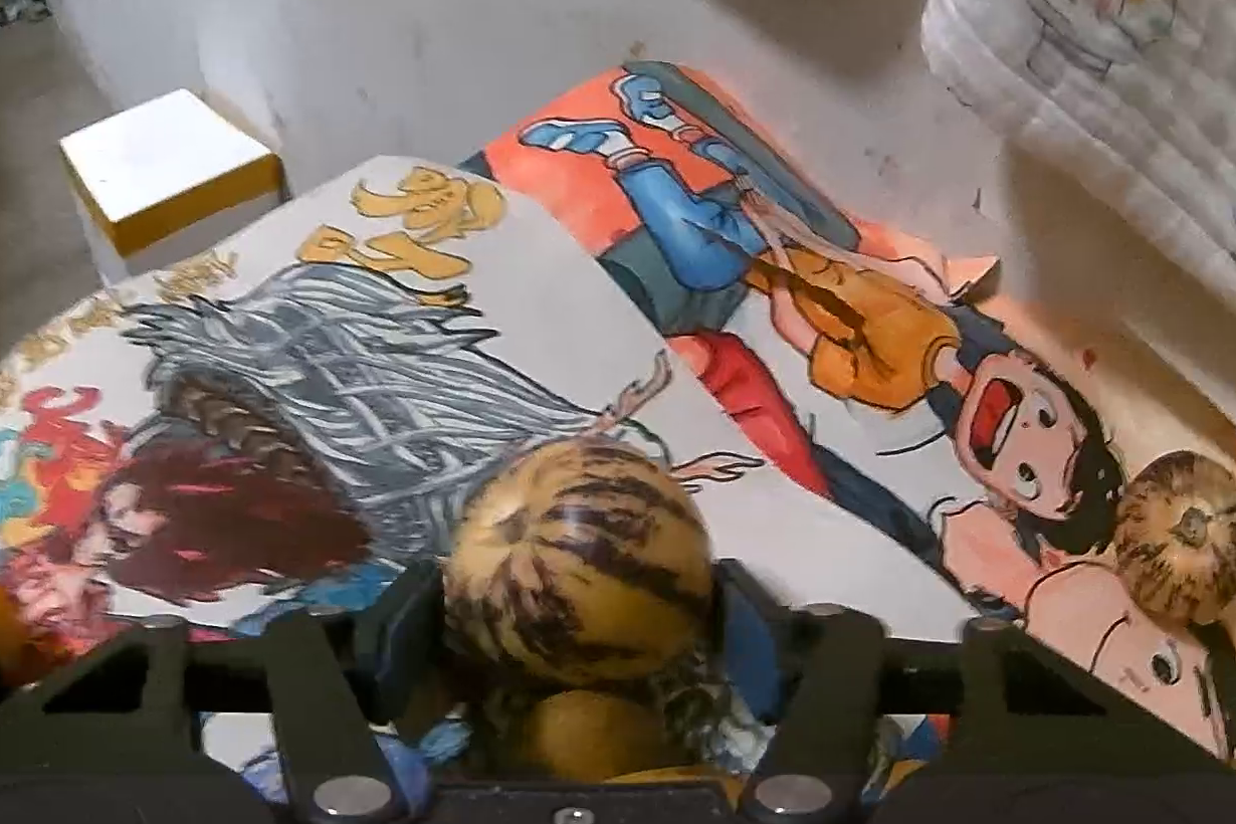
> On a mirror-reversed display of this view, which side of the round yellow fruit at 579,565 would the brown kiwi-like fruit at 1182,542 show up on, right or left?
left
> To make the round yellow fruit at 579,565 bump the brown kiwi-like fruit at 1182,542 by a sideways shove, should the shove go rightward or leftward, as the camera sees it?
rightward
